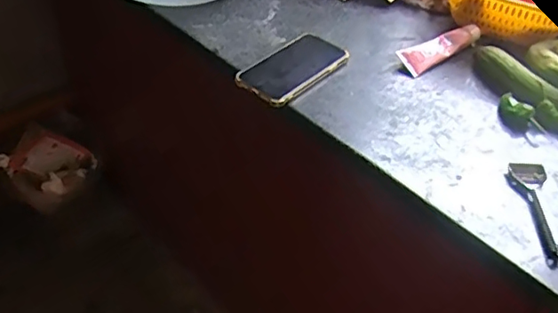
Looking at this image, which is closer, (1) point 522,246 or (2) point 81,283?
(1) point 522,246

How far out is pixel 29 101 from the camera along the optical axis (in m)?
1.32

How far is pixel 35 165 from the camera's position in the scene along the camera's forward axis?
4.448 feet

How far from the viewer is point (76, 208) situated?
1.47 metres

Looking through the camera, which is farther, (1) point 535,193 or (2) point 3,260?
(2) point 3,260

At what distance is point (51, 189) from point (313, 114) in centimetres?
88.6

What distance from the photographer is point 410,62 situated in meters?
0.74

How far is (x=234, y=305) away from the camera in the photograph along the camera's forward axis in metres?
1.41

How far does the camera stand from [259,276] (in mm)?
1441

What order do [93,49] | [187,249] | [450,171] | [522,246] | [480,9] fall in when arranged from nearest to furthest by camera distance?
[522,246] → [450,171] → [480,9] → [93,49] → [187,249]

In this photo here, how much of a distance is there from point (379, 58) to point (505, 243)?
314 mm

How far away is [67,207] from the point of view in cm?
146.4

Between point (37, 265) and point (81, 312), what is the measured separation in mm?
165

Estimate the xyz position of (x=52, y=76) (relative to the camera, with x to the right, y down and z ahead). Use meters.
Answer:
(-0.527, -0.188, 1.309)

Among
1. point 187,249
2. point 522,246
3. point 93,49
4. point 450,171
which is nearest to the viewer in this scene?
point 522,246

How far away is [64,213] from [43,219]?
0.171ft

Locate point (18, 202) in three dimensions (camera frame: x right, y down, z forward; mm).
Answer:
(-633, 111, 1366)

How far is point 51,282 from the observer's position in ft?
4.69

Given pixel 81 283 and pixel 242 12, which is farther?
pixel 81 283

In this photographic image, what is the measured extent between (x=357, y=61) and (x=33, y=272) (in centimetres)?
107.5

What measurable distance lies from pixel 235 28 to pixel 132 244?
0.85 metres

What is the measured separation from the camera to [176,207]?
1.51 m

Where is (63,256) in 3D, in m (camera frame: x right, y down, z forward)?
(-0.554, 0.257, 1.450)
